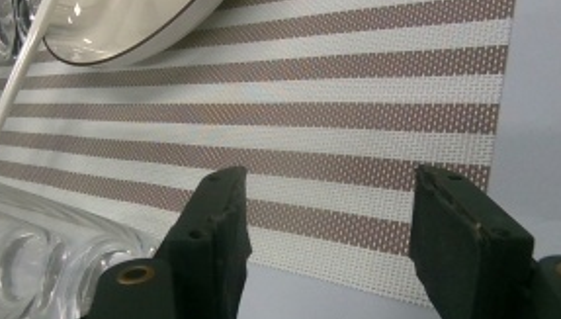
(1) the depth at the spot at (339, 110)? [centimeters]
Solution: 17.6
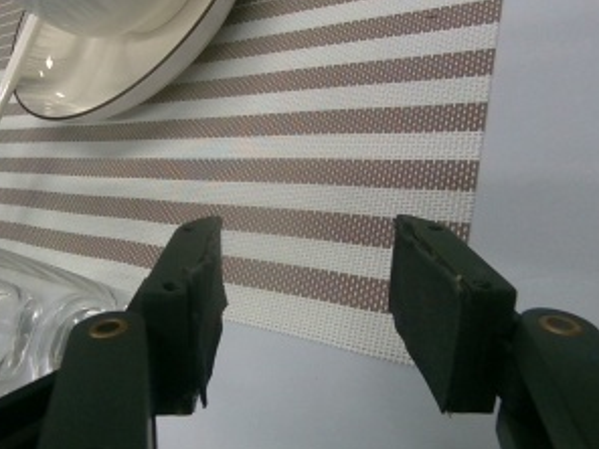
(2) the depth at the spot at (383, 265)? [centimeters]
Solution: 15.7
